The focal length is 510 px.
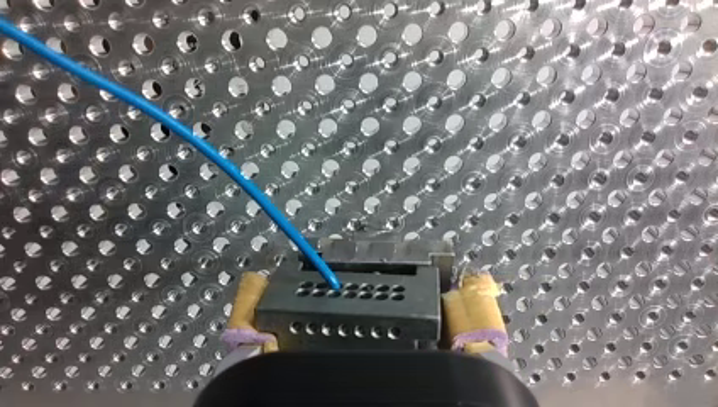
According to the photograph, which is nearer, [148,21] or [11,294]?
[148,21]

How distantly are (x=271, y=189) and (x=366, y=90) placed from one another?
7.1cm

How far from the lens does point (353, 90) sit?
247 millimetres

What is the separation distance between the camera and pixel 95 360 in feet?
0.992

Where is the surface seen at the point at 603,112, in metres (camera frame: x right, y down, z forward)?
(0.118, -0.051, 0.250)

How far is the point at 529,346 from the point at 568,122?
132 mm

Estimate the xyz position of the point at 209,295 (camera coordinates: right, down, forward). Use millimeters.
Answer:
(-87, 45, 292)

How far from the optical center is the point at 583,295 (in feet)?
0.945

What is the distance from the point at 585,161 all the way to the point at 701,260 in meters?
0.092

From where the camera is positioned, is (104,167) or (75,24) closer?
(75,24)

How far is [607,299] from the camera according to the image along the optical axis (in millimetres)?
289

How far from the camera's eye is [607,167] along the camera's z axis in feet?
0.854

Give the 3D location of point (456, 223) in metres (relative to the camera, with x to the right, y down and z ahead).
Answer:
(0.051, 0.003, 0.272)

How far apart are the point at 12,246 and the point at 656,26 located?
1.127 ft

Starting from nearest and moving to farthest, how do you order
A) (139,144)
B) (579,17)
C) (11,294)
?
(579,17), (139,144), (11,294)

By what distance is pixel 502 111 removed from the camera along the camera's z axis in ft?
0.820

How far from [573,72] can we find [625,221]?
0.086m

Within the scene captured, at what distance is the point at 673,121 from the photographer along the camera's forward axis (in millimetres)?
252

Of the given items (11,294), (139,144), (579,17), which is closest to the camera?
(579,17)

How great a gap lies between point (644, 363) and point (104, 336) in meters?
0.319

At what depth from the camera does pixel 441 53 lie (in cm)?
24.0

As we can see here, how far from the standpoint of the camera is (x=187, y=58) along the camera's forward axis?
0.793 feet

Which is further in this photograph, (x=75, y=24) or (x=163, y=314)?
(x=163, y=314)
